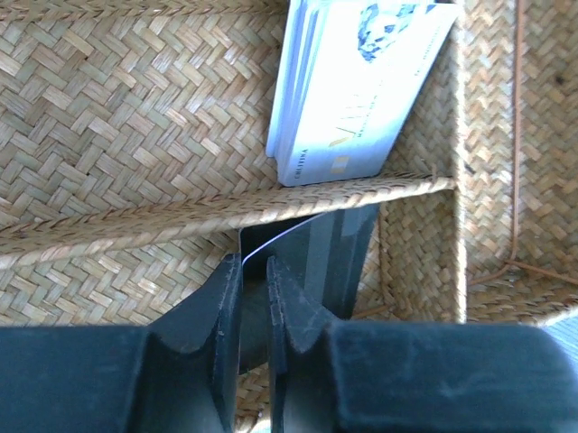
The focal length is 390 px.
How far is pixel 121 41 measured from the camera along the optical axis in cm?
16.2

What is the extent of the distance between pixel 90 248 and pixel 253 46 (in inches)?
4.79

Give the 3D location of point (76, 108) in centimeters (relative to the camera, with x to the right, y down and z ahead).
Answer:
(-9.1, -4.6, 15.9)

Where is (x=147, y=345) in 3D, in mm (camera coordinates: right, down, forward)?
(-14, 12, 36)

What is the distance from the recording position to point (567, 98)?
22.1 cm

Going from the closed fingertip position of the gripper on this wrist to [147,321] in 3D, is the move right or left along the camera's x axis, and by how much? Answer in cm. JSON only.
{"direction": "left", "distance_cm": 5.4}

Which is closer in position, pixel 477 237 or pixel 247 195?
pixel 247 195

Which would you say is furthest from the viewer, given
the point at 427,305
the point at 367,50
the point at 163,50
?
the point at 427,305

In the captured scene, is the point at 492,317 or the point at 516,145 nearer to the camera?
the point at 492,317

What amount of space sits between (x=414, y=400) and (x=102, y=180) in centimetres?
16.8

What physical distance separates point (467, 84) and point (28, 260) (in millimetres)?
236

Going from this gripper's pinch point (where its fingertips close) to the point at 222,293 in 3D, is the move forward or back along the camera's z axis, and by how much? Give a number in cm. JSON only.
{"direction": "back", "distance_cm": 4.5}

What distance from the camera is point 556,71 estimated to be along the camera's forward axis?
22.4 cm

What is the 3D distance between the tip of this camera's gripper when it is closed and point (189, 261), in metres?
0.053

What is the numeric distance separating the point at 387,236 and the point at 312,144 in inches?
3.07

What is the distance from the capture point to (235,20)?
0.179 meters

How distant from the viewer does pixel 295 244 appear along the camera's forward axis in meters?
0.172

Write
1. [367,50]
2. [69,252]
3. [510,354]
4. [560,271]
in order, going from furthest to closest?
[560,271]
[367,50]
[69,252]
[510,354]

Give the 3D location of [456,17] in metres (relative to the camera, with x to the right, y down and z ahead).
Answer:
(0.062, -0.074, 0.150)

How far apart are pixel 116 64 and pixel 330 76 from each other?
92mm

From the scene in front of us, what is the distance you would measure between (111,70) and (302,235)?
109mm

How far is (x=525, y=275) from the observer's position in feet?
0.829

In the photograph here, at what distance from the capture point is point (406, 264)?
21.0 centimetres

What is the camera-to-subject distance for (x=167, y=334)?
7.6 cm

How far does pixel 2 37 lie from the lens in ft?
0.476

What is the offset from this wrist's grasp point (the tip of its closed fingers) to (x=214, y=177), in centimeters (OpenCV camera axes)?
(-2.1, -3.8, 3.9)
